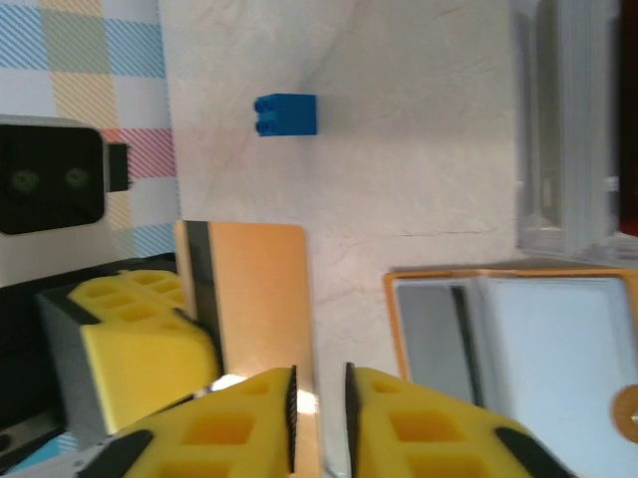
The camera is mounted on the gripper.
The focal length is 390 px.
- How much distance lies between point (184, 95) and the cube seen at (286, 113), point to point?
- 0.348 m
- i need the depth for point (566, 91)
- 0.119 m
- Between point (82, 26) and point (168, 340), what's the distance?
- 0.704 m
- How far into the scene is point (354, 62), counting from the camera?
- 0.274 m
